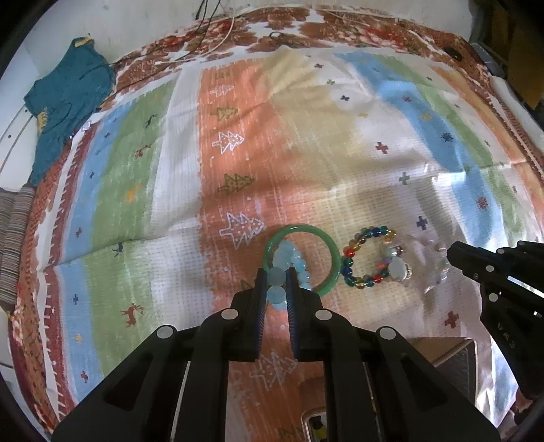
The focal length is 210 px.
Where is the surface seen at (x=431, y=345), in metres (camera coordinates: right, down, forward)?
(0.152, 0.118, 0.134)

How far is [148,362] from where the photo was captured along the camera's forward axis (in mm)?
48

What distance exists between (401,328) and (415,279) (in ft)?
0.169

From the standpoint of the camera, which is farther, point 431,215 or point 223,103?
point 223,103

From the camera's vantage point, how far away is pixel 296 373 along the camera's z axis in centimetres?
15.0

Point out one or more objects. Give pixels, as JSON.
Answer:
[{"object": "green bangle", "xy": [335, 253]}, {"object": "teal garment", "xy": [65, 95]}, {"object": "wooden box", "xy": [442, 350]}, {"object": "pale blue bead bracelet", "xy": [286, 257]}]

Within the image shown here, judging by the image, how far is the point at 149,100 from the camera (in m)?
0.329

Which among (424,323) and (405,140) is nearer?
(424,323)

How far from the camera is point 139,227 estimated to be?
0.209m

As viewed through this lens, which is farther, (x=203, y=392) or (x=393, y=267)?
(x=393, y=267)

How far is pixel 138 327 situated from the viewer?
0.538ft

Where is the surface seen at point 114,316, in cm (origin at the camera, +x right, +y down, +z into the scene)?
(-18.5, 10.6, 16.9)

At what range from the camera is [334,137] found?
0.242m

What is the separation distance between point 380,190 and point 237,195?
6.13 inches

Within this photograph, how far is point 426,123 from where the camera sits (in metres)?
0.250

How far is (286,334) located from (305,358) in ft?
0.375

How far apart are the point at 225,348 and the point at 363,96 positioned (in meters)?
0.375

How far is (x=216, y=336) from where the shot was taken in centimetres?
6.3
